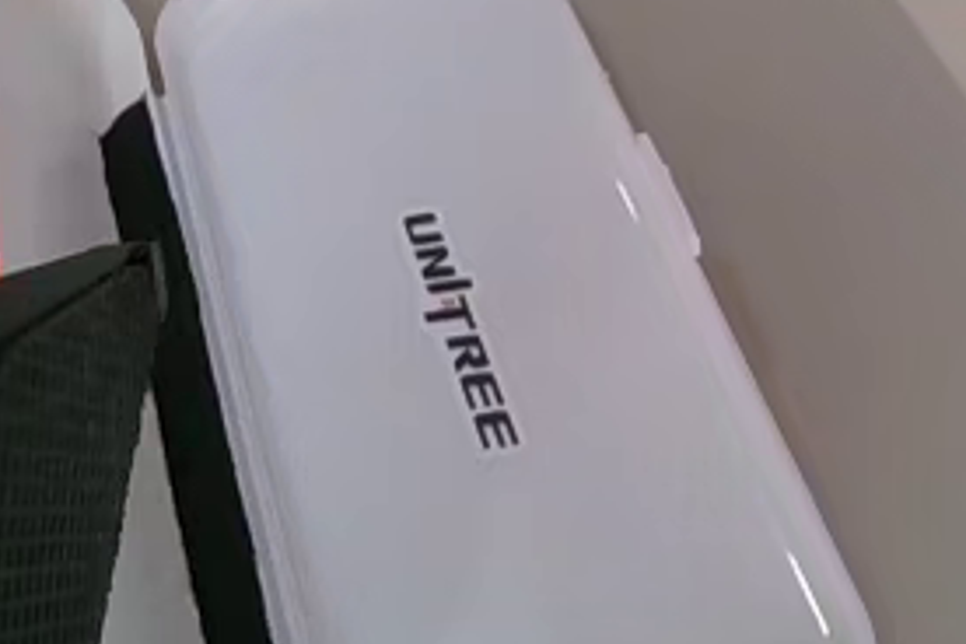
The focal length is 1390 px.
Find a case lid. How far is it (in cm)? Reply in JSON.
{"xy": [561, 589], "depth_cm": 21.8}
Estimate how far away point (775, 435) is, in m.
0.235
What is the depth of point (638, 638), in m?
0.213
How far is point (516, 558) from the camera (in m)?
0.221
